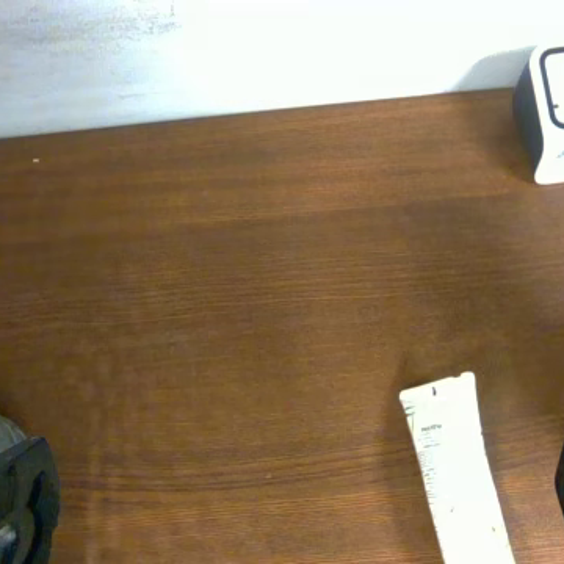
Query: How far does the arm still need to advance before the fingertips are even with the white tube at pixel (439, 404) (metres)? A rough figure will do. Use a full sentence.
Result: Projected onto the approach axis, the distance from the fingertips to the white tube at pixel (439, 404) comes to 0.28 m.
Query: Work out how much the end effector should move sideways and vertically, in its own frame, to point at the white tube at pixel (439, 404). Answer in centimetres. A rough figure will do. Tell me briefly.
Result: Move 11 cm right and 22 cm down.
